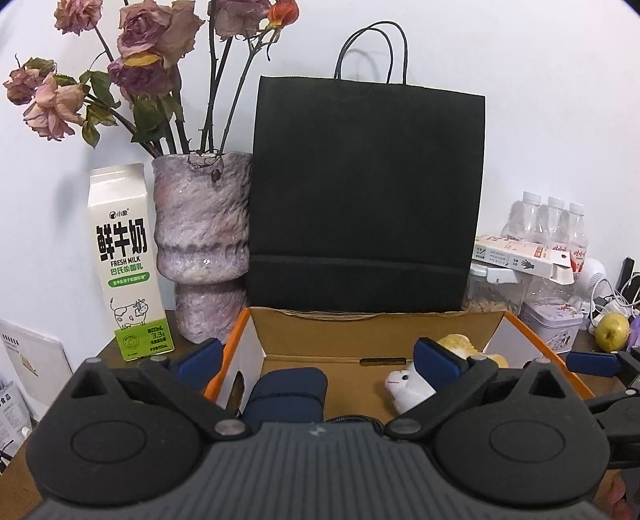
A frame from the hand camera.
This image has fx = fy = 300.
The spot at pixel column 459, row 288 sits 32.4 centimetres from the camera.
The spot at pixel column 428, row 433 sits 5.8 centimetres from the camera.
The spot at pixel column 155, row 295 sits 31.1 centimetres from the camera.
